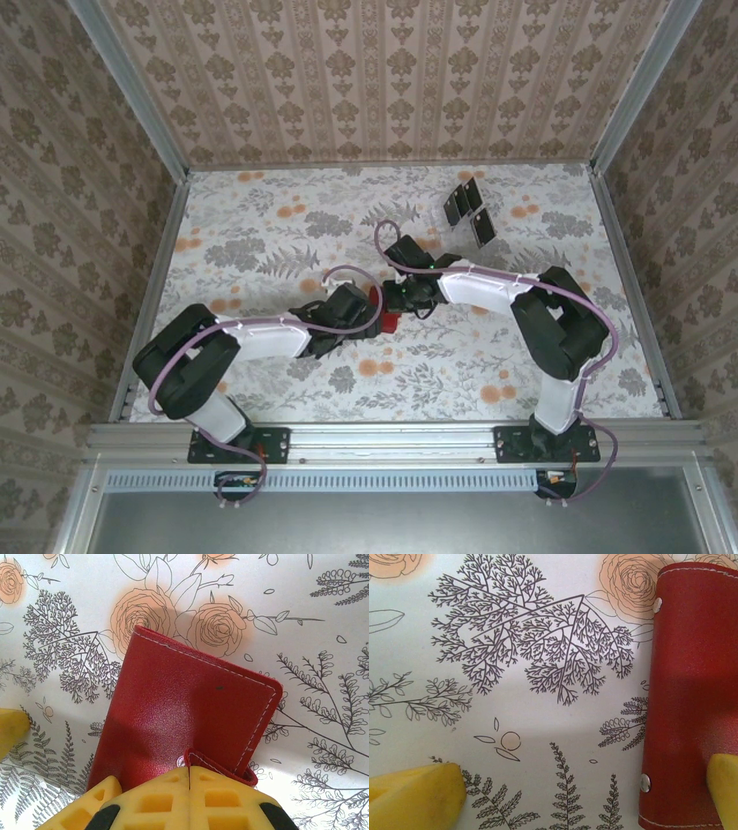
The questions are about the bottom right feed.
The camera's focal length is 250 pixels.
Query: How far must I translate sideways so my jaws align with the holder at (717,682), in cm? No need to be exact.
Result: 5 centimeters right
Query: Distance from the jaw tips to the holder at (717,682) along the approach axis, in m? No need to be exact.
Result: 0.02 meters
